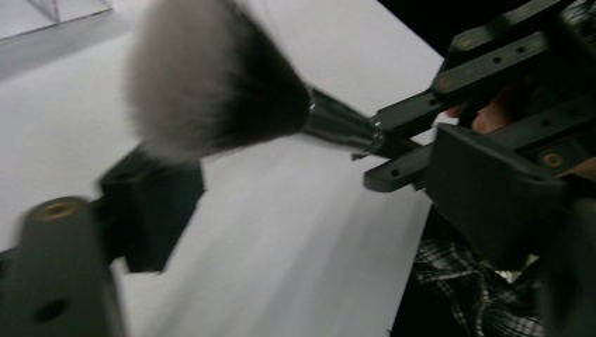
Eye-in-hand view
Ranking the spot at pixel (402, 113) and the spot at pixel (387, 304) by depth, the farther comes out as the spot at pixel (387, 304).
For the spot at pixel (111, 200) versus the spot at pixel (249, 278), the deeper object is the spot at pixel (249, 278).
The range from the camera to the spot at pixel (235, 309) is 16.7 cm.
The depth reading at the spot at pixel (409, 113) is 13.0 cm.
